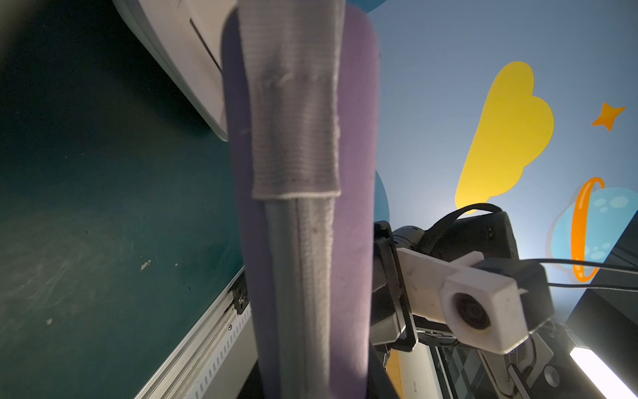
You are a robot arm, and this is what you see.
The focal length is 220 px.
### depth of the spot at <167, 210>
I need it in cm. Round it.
approx. 25cm

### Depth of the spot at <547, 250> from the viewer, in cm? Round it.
approx. 66cm

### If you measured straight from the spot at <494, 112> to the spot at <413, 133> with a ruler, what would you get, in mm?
approx. 187mm

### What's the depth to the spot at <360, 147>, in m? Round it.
approx. 0.06m

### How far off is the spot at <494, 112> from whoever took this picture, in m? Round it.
approx. 0.55m

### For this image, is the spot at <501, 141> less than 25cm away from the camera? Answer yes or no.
no

